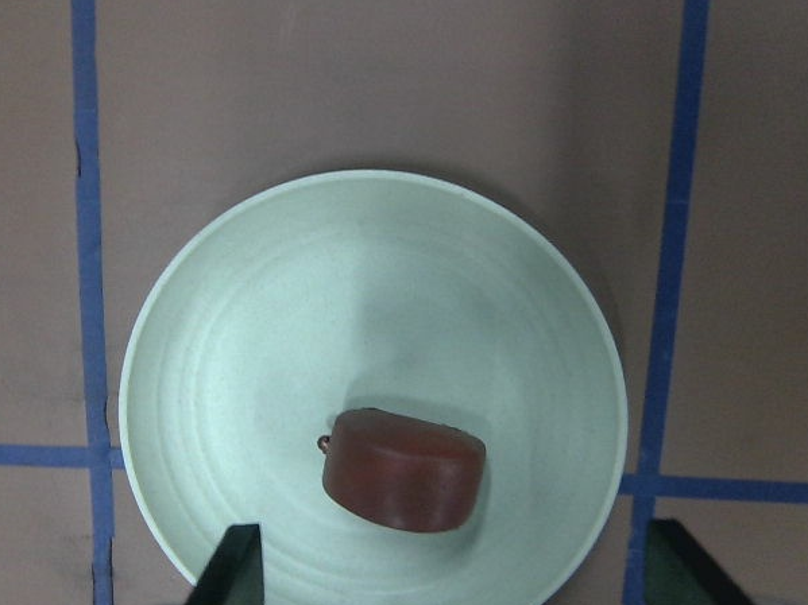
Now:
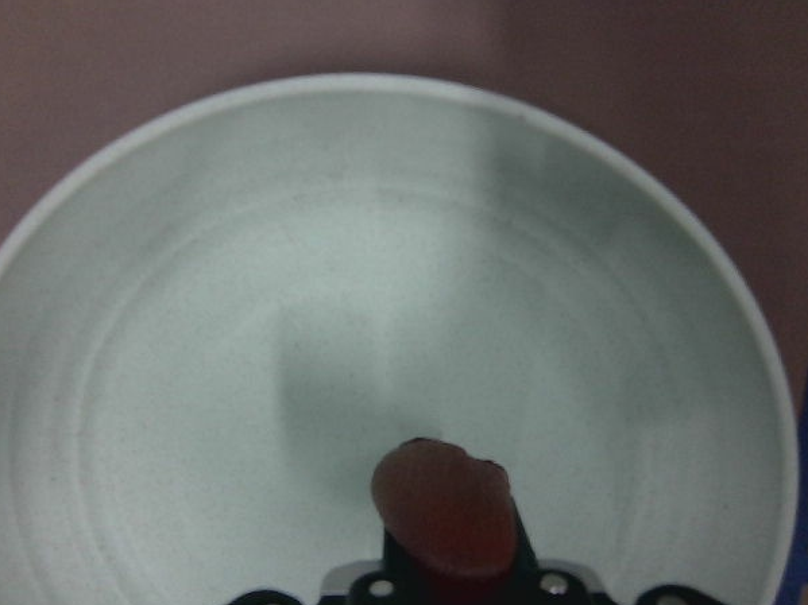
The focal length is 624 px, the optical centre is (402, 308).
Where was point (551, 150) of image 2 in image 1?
[480, 212]
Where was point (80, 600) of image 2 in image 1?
[190, 479]
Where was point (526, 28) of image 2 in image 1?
[474, 141]
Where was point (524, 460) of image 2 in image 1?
[471, 401]
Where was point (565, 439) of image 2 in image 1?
[497, 389]
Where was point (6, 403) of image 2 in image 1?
[161, 349]
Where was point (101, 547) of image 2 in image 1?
[204, 447]
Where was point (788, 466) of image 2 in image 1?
[621, 401]
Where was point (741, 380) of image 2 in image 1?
[594, 349]
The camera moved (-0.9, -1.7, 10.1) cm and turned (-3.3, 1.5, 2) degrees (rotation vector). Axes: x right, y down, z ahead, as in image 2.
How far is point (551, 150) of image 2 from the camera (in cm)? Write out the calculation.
Same point in image 1: (480, 212)
Lens distortion: small
Without the rotation = (480, 212) rotated by (3.3, -1.5, -2) degrees = (460, 173)
Shift in x = 460 − 551 = -91 px
Pixels from centre = 460 − 402 = 58 px
Depth = (focal length × move right − pixels from centre × move ahead) / shift = (624 × (-0.9) − 58 × 10.1) / (-91) = (-561.6 − 585.8) / (-91) = -1147.4 / (-91) = 12.6 cm
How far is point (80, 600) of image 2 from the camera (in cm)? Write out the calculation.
Same point in image 1: (190, 479)
Lens distortion: small
Without the rotation = (190, 479) rotated by (3.3, -1.5, -2) degrees = (180, 450)
Shift in y = 450 − 600 = -150 px
Pixels from centre = 450 − 308 = 142 px
Depth = (focal length × move down − pixels from centre × move ahead) / shift = (624 × (-1.7) − 142 × 10.1) / (-150) = (-1060.8 − 1434.2) / (-150) = -2495 / (-150) = 16.6 cm
